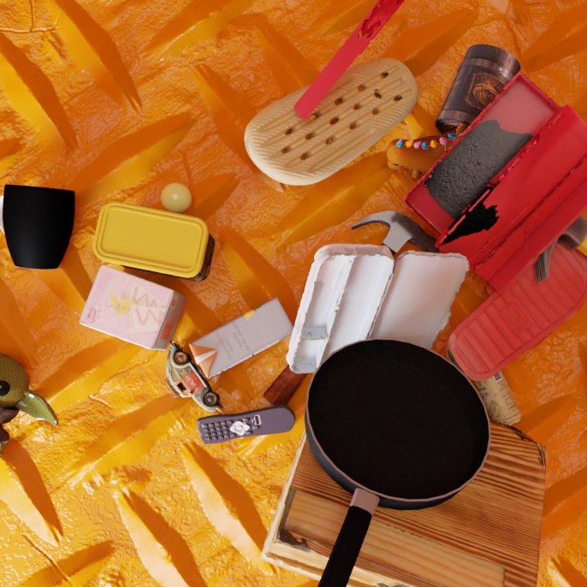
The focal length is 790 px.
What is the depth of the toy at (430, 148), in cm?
100.0
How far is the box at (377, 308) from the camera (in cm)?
93.9
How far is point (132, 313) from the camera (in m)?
0.940
